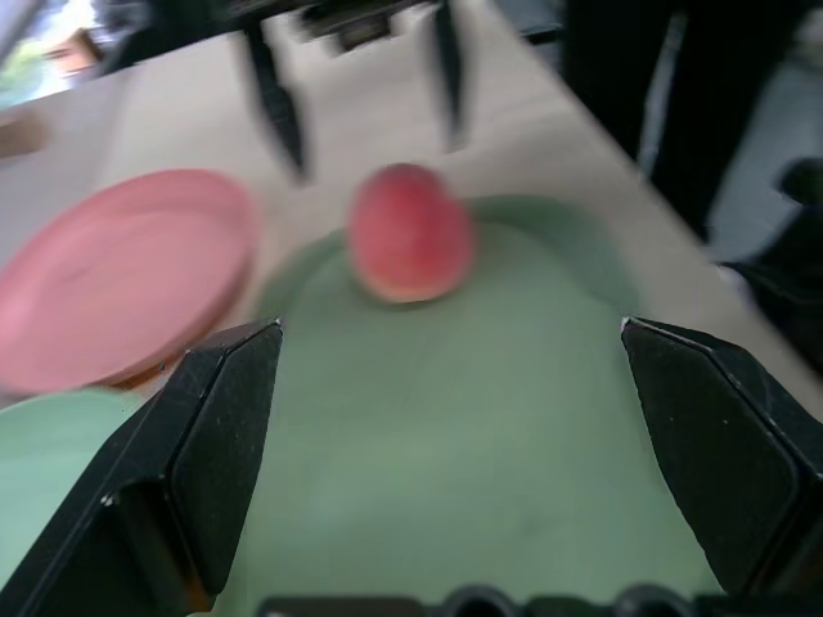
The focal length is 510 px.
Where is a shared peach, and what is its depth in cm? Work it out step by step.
Position in the image: (408, 232)
Edge pixels: (396, 165), (423, 300)
Size in the image = √((423 − 396)² + (300 − 165)²) = 138 px
Actual size ≈ 6.6 cm
Distance = focal length × actual size / size in the image = 510 × 6.6 / 138 = 24.4 cm
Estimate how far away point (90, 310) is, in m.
0.32
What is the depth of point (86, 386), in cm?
26.6
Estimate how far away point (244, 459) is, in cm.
7.9
